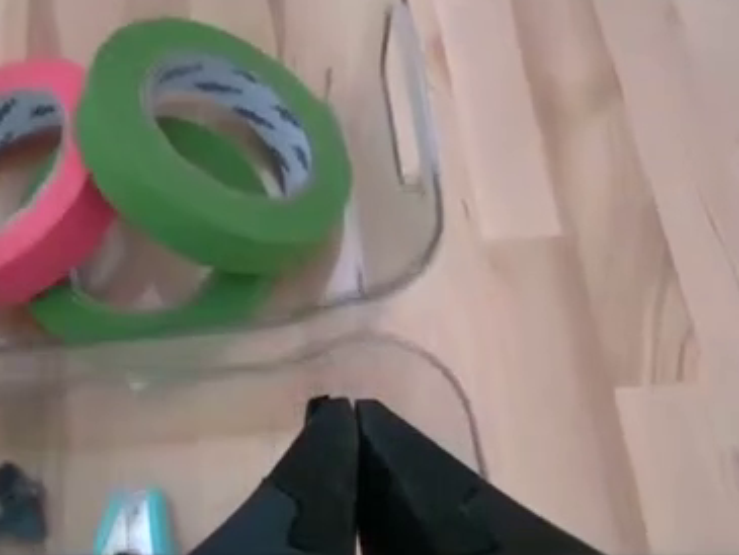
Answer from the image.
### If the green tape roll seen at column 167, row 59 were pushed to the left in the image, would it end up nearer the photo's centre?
no

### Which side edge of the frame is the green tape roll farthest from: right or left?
right

